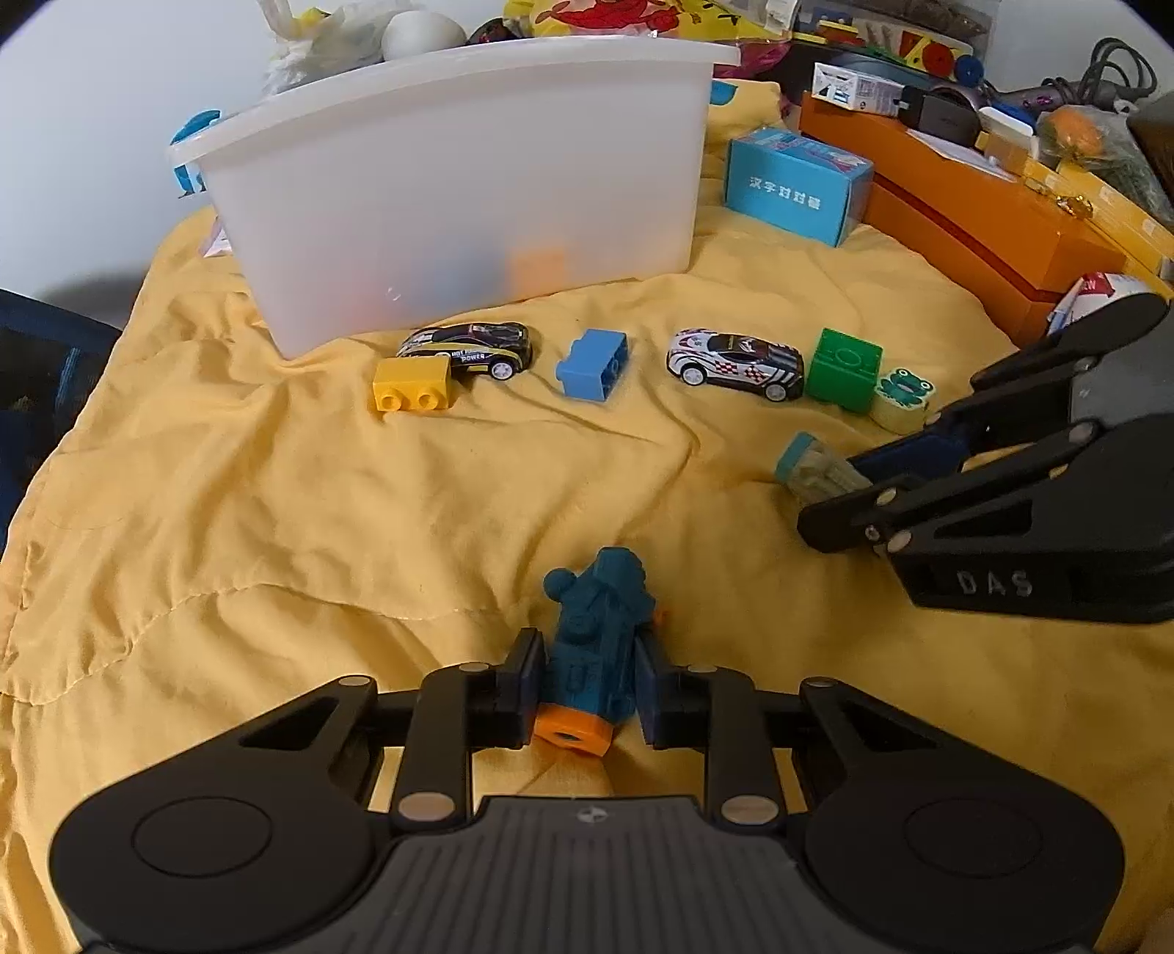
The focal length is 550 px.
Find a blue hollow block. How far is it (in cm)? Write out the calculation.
Position in the image: (588, 372)
Edge pixels: (570, 350), (618, 377)
Apparent size = √((618 − 570)² + (377 − 350)²) = 55 px
Physical size ≈ 2.4 cm
Depth = focal length × physical size ÷ apparent size = 550 × 2.4 ÷ 55 = 24.0 cm
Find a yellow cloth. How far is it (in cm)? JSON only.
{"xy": [230, 538], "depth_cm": 18.2}
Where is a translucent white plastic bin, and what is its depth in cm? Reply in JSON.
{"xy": [401, 194], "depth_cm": 20.4}
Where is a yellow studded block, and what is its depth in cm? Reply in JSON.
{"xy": [405, 382], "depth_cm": 21.1}
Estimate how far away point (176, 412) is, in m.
0.226
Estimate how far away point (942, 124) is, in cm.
30.6
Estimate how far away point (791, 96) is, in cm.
41.2
